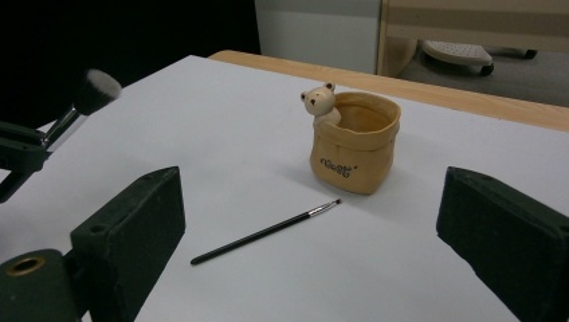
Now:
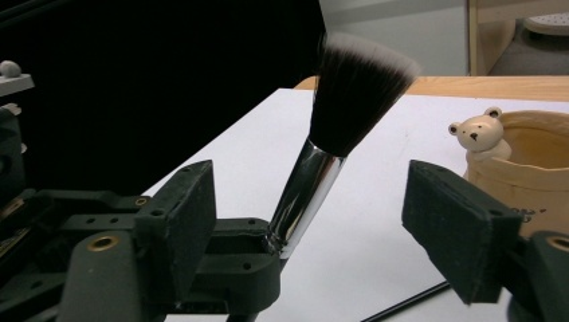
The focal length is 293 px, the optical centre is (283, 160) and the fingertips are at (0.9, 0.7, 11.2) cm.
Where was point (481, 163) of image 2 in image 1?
[319, 126]
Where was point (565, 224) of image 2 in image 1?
[370, 180]
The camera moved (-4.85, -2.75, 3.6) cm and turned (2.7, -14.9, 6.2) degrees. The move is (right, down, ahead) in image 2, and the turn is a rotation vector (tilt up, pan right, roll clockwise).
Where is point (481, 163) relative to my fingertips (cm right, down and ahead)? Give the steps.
Match in image 1: (319, 126)
Lens distortion: small
With the camera's turn undone = (319, 126) rotated by (-2.7, 14.9, -6.2) degrees = (397, 130)
Shift in x = 397 - 481 = -84 px
Pixels from centre = 397 - 283 = 114 px
Depth = (focal length * move right - pixels from centre * move ahead) / shift = (293 * (-4.85) - 114 * 3.6) / (-84) = (-1421.05 - 410.4) / (-84) = -1831.45 / (-84) = 21.8 cm
Right of the camera = (x - centre x) * depth / focal length = (481 - 283) * 21.8 / 293 = 14.7 cm
Down from the camera = (y - centre y) * depth / focal length = (163 - 160) * 21.8 / 293 = 0.2 cm
Offset = (right, down, depth) - fingertips = (14.7, 0.2, 21.8) - (0.9, 0.7, 11.2) = (13.8, -0.5, 10.6) cm
Is that point where the fingertips would close? no
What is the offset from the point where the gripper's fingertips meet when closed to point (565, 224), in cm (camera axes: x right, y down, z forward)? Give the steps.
Match in image 1: (370, 180)
Lens distortion: small
With the camera's turn undone = (370, 180) rotated by (-2.7, 14.9, -6.2) degrees = (465, 182)
Shift in x = 465 - 565 = -100 px
Pixels from centre = 465 - 283 = 182 px
Depth = (focal length * move right - pixels from centre * move ahead) / shift = (293 * (-4.85) - 182 * 3.6) / (-100) = (-1421.05 - 655.2) / (-100) = -2076.25 / (-100) = 20.8 cm
Right of the camera ≈ 20.2 cm
Down from the camera ≈ 4.6 cm
Offset = (right, down, depth) - fingertips = (20.2, 4.6, 20.8) - (0.9, 0.7, 11.2) = (19.3, 3.9, 9.6) cm
Is that point where the fingertips would close? no
